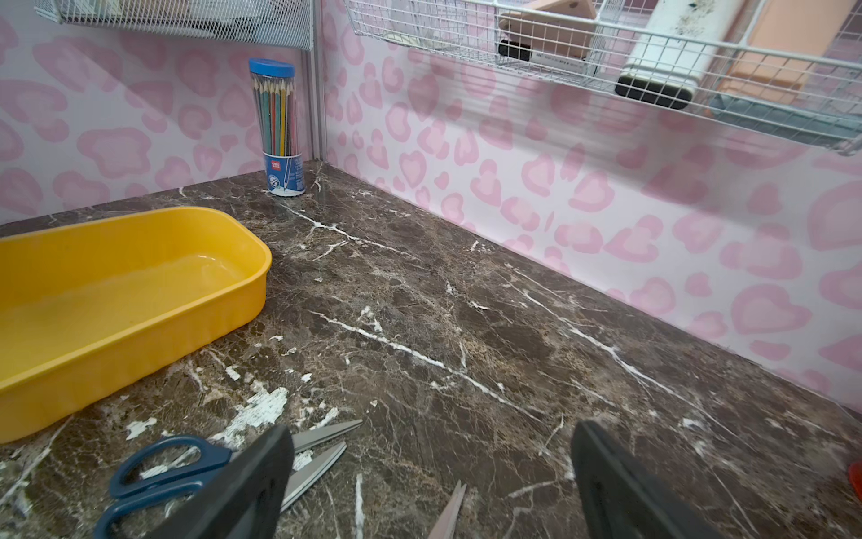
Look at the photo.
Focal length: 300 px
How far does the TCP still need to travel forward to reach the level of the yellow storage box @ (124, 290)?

228 mm

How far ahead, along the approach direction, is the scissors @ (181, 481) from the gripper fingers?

66 mm

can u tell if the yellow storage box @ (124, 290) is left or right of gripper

left

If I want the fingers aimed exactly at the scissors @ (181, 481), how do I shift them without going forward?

178 mm to the left and 135 mm down

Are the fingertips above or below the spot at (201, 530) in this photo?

above

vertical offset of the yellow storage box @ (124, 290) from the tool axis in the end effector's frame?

83 mm down

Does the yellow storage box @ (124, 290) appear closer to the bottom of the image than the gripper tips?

no

